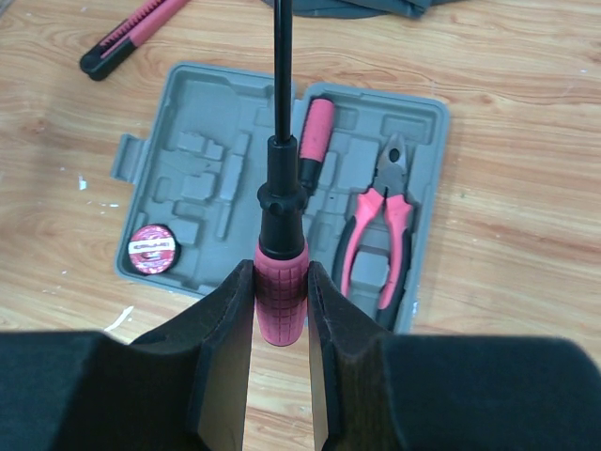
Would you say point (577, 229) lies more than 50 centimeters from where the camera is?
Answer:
no
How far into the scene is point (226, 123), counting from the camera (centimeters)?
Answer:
33.9 centimeters
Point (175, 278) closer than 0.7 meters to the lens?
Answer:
yes
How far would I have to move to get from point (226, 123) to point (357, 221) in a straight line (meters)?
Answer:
0.153 meters
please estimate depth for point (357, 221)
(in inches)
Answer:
11.5 inches
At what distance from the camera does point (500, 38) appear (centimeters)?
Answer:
32.4 centimeters
